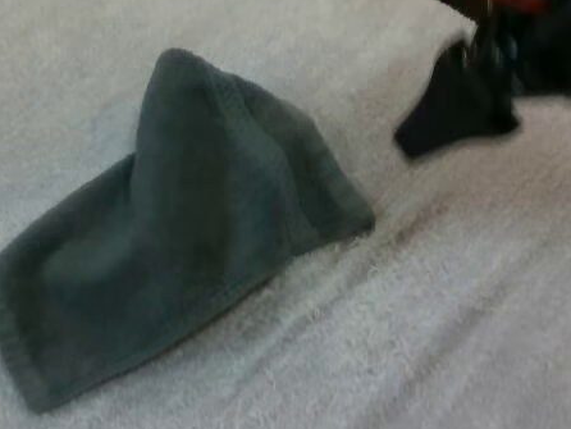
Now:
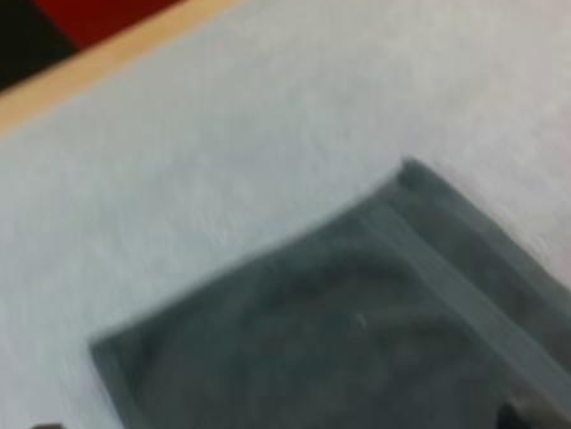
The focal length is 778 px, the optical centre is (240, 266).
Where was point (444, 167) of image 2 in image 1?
[188, 47]
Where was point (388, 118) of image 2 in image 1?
[128, 1]
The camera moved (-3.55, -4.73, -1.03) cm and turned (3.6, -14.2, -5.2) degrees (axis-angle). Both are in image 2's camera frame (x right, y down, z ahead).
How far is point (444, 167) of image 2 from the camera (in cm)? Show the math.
In image 1: (188, 47)
Lens distortion: small
With the camera's turn undone = (188, 47) rotated by (-3.6, 14.2, 5.2) degrees = (400, 101)
Parallax in y = 101 - 167 = -66 px
Pixels from centre = 101 - 266 = -165 px
Depth = (focal length · move down - pixels from centre · move ahead) / parallax = (778 · (-4.73) - (-165) · (-1.03)) / (-66) = (-3679.94 - 169.95) / (-66) = -3849.89 / (-66) = 58.3 cm
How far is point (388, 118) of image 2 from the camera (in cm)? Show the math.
In image 1: (128, 1)
Lens distortion: small
With the camera's turn undone = (128, 1) rotated by (-3.6, 14.2, 5.2) degrees = (344, 55)
Parallax in y = 55 - 118 = -63 px
Pixels from centre = 55 - 266 = -211 px
Depth = (focal length · move down - pixels from centre · move ahead) / parallax = (778 · (-4.73) - (-211) · (-1.03)) / (-63) = (-3679.94 - 217.33) / (-63) = -3897.27 / (-63) = 61.9 cm
